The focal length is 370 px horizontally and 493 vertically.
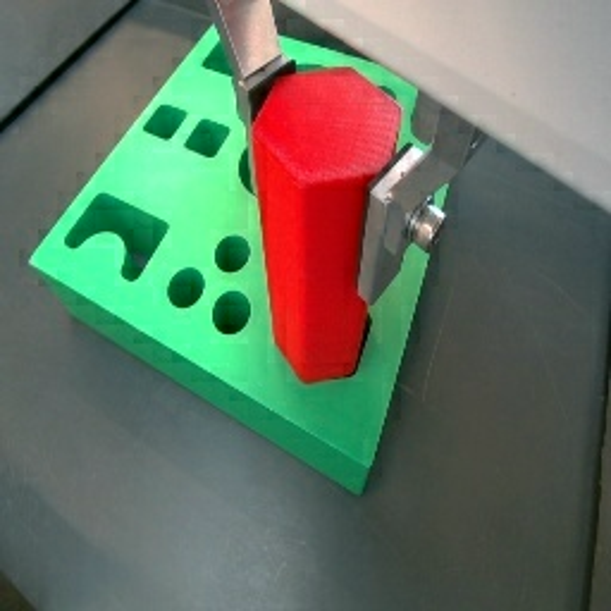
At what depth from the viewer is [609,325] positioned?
25.4 cm

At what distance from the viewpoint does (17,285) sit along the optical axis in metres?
0.289

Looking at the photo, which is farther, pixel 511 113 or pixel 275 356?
pixel 275 356

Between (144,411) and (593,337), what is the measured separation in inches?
11.95

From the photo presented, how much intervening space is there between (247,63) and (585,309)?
0.869ft

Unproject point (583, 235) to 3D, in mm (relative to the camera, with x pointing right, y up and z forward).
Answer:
(221, 41, 287)

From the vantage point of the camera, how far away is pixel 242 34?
127mm

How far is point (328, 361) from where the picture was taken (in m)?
0.178

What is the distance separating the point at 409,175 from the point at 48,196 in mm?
340

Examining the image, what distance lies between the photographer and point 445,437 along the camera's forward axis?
8.96 inches

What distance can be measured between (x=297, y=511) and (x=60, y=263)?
18.6 centimetres

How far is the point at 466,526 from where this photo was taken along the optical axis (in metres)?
0.207

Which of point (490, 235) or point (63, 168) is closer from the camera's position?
point (490, 235)

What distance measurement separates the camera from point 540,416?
0.756 feet

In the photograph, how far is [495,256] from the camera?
28.1 centimetres

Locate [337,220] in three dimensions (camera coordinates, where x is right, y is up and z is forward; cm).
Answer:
(1.3, 2.1, 12.2)

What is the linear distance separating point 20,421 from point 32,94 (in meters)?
0.284

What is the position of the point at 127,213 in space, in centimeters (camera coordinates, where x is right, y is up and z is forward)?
(-12.1, 4.9, 26.1)

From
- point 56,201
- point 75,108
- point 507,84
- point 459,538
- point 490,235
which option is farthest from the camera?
point 75,108

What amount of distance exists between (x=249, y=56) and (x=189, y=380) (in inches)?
5.93

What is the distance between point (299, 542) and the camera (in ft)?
0.680

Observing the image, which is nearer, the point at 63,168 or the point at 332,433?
the point at 332,433

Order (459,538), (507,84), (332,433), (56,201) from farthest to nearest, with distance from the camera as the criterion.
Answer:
(56,201) → (459,538) → (332,433) → (507,84)
